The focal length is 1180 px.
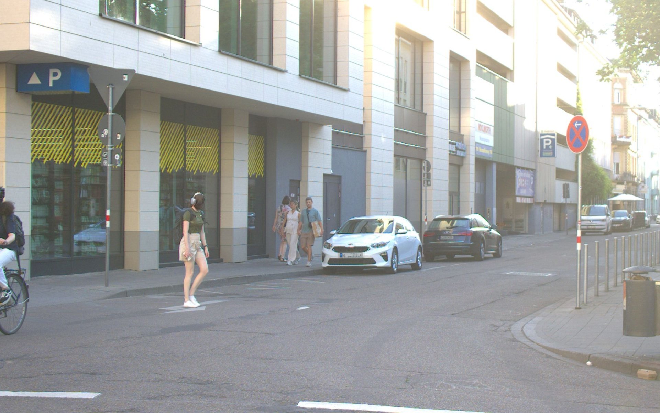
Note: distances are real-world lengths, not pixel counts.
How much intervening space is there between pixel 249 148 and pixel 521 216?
4507 centimetres

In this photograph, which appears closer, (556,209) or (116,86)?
(116,86)

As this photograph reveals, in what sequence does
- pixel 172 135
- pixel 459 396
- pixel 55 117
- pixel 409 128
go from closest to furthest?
pixel 459 396
pixel 55 117
pixel 172 135
pixel 409 128

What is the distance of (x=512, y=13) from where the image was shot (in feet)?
203

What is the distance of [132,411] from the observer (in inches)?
341

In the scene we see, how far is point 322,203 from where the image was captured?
30.0 metres

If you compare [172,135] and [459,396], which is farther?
[172,135]

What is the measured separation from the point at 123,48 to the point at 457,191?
30085 mm

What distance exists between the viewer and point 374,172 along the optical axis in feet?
130

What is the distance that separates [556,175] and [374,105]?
122ft

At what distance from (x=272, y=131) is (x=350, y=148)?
18.0ft

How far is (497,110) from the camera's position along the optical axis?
5823 cm

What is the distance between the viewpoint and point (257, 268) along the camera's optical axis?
27.5 metres

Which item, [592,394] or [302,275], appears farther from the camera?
[302,275]

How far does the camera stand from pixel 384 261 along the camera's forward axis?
28.0m

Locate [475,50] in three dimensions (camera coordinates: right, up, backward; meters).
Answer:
(6.59, 6.71, -52.55)

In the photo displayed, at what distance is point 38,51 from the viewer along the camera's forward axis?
61.6 ft

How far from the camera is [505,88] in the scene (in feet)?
197

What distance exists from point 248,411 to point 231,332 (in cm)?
579

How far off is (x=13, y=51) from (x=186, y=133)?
340 inches

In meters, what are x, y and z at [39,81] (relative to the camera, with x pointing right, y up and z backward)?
(-5.03, 2.10, -20.59)

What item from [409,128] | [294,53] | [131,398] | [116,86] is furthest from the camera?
[409,128]

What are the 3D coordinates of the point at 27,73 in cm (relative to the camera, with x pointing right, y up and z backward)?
(-526, 225, -2063)
